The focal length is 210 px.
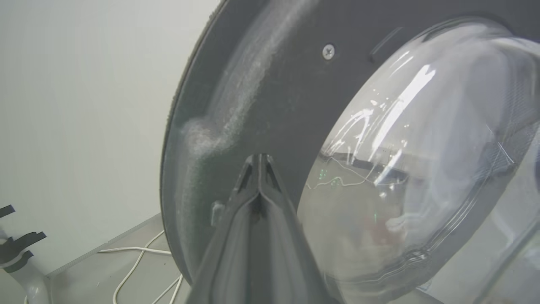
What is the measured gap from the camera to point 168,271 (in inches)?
26.76

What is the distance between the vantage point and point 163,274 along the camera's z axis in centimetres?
67.2

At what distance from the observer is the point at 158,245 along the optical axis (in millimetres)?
784

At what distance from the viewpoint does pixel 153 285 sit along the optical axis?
634 millimetres

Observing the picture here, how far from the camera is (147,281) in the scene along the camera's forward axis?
2.130 ft
